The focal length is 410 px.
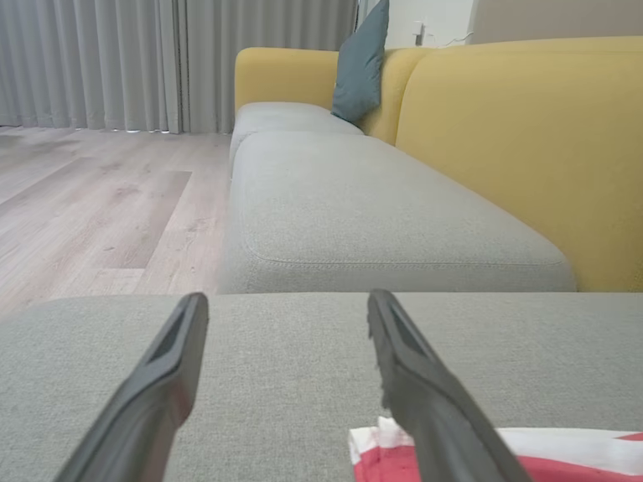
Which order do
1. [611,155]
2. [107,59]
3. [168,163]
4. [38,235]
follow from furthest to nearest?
[107,59] > [168,163] > [38,235] > [611,155]

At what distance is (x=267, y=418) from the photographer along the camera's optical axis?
0.845 feet

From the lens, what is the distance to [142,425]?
63 mm

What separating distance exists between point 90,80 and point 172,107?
694mm

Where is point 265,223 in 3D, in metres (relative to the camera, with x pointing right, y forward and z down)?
(-0.094, 0.679, -0.029)

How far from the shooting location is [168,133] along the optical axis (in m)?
3.417

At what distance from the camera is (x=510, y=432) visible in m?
0.244

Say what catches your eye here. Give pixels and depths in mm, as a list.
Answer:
- teal pillow (365, 62): 1804 mm

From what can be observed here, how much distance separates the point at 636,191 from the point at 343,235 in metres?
0.440

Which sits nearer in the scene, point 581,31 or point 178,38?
point 581,31

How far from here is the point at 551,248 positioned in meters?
0.711

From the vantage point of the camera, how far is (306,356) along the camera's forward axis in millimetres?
322

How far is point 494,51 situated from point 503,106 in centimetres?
23.3

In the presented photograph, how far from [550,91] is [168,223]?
1.293 meters

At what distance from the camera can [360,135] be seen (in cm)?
158.5

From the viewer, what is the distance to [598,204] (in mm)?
701

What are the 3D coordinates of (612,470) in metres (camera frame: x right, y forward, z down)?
(0.161, 0.226, 0.127)

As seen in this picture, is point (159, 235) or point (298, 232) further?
point (159, 235)
